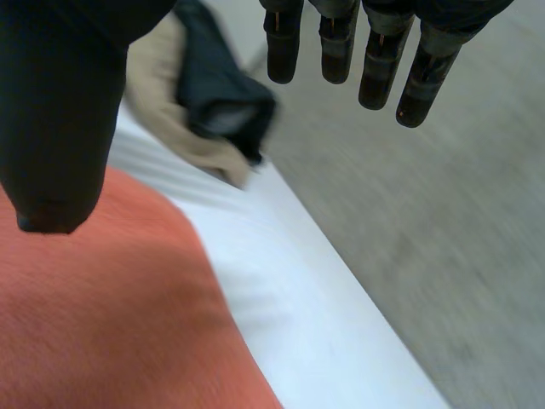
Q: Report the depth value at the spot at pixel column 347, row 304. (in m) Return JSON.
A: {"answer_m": 0.505}
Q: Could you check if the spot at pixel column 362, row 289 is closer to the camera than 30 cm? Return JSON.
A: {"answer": false}
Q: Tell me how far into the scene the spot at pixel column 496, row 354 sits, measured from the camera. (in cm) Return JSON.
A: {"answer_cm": 49.8}
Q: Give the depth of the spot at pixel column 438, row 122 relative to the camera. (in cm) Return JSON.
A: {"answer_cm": 60.1}
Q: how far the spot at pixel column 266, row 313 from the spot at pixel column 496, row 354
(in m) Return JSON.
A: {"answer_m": 0.398}
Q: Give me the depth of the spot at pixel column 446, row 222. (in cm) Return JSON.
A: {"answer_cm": 56.7}
